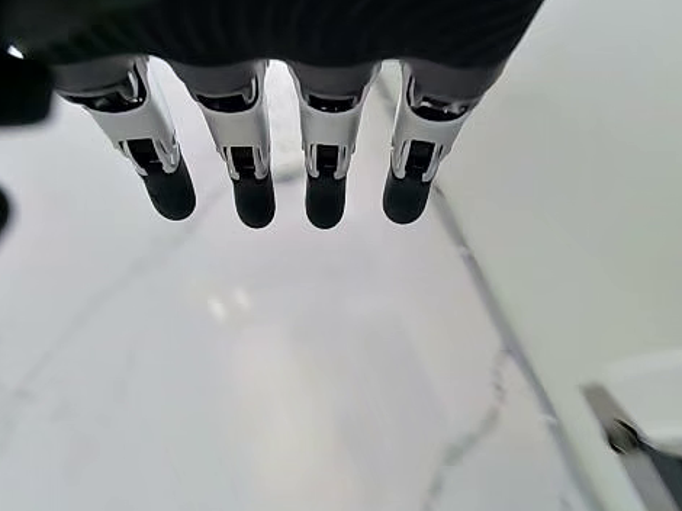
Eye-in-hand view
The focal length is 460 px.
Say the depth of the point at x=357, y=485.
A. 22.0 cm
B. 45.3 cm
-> B. 45.3 cm
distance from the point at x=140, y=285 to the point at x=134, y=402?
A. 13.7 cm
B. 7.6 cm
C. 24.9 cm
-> A. 13.7 cm
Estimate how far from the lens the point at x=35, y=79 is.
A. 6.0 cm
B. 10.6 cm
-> A. 6.0 cm
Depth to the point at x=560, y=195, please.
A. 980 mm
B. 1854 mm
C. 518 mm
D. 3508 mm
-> C. 518 mm
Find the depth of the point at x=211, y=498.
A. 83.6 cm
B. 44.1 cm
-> B. 44.1 cm
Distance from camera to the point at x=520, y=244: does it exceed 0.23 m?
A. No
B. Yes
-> B. Yes
